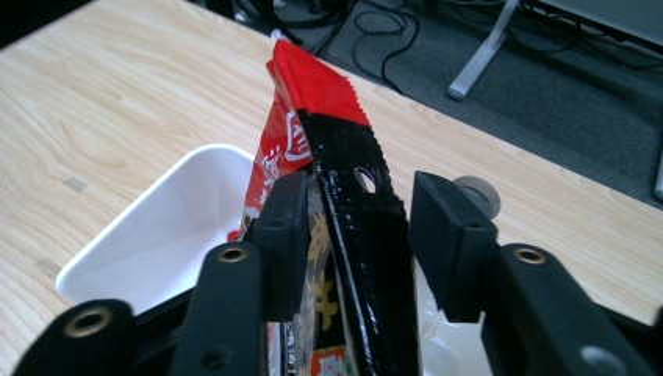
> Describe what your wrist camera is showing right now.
A red and black food-style packet stands between my two dark gripper fingers, above a light wood-grain table. A white container sits to the left behind it, and a clear container is partly visible on the right. Beyond the table edge there is a dark carpeted floor with black cables and a metal leg.
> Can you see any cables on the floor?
Yes, there are dark cables on the floor beyond the table.
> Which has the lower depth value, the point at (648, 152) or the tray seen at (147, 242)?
tray seen at (147, 242)
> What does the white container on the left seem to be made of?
It seems to be made of smooth plastic.
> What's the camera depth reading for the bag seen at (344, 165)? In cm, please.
9.5
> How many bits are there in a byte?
Eight bits
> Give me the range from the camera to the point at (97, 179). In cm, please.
31.5
